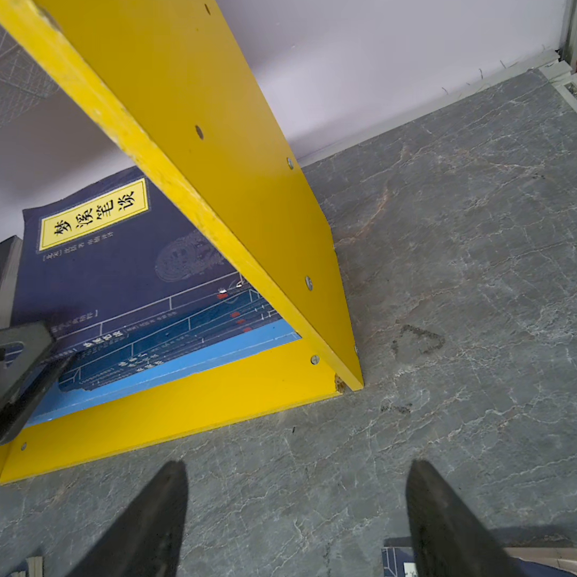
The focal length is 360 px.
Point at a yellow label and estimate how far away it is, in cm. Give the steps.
Position in the image: (124, 201)
Endpoints: (40, 237), (146, 193)
Span in the image = √((146 - 40)² + (237 - 193)²) = 115 px
Actual span ≈ 9.6 cm
Depth = focal length × actual span / span in the image = 360 × 9.6 / 115 = 30.1 cm
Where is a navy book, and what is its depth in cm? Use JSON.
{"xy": [120, 268], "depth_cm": 25.8}
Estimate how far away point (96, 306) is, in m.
0.25
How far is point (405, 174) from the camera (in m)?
0.46
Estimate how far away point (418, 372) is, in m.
0.34
